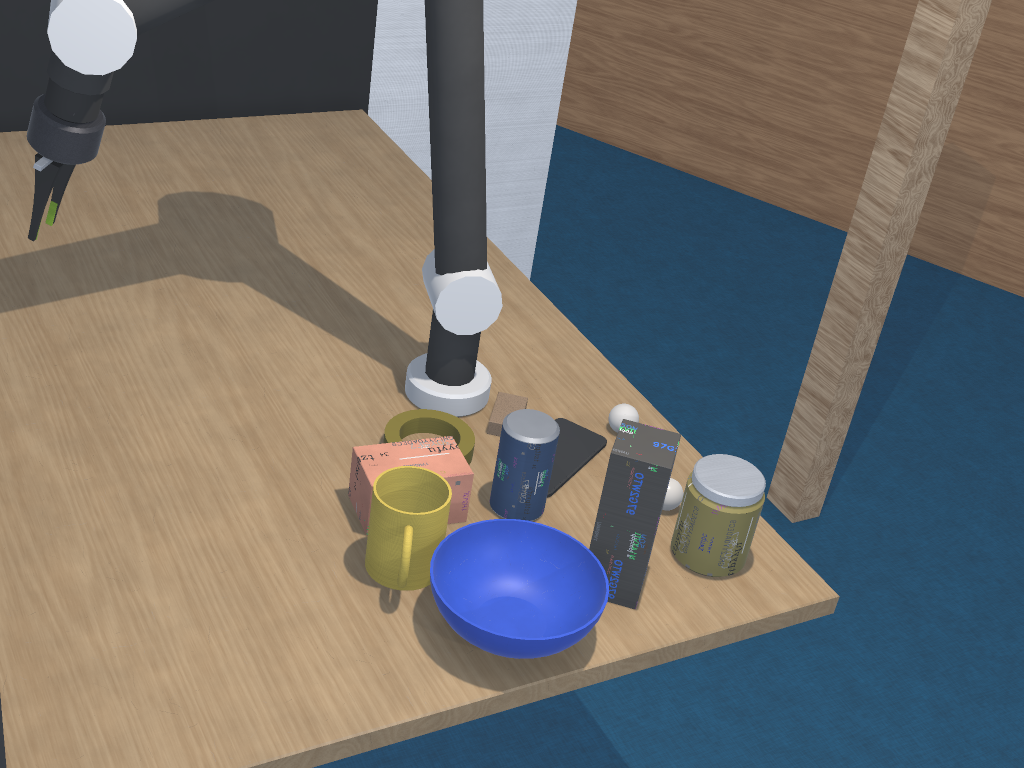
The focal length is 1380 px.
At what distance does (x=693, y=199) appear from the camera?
4.448m

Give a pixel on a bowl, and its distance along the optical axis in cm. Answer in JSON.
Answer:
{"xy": [518, 587], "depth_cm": 150.6}

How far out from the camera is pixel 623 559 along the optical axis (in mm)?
1481

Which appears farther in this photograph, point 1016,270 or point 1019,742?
point 1016,270

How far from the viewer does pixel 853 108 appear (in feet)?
13.877

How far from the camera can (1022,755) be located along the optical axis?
2556 millimetres

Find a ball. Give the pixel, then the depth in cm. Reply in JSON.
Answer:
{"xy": [622, 413], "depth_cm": 177.3}

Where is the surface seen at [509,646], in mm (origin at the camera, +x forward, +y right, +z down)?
(1359, -2, 259)

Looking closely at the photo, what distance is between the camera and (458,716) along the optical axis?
1367mm

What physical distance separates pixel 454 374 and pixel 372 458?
242mm

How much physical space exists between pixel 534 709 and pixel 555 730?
59mm

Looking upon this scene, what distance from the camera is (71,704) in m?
1.289

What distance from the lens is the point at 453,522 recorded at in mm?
1591

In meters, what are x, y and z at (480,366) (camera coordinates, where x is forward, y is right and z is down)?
(1.820, -0.042, -0.023)

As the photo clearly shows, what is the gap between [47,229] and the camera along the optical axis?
6.670ft

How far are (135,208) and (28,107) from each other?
328mm

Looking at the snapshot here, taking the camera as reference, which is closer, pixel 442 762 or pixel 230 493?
pixel 230 493

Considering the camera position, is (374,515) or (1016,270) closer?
(374,515)

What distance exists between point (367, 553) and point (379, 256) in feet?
2.374
